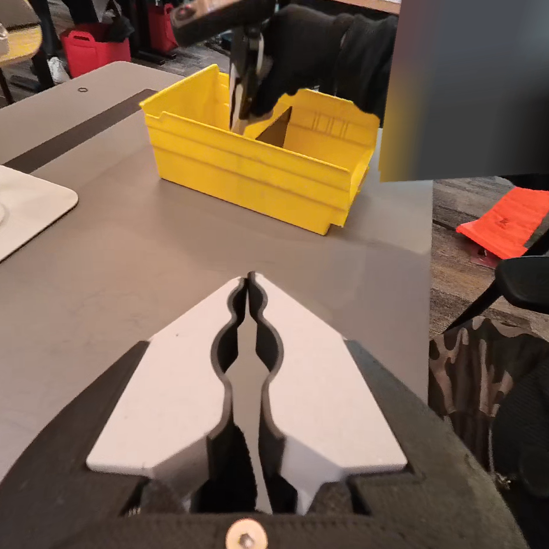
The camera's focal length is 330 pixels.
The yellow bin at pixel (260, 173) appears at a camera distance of 44.0 cm.
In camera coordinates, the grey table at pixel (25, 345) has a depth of 28.5 cm.
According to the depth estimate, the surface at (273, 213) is 48.0 cm from the camera.
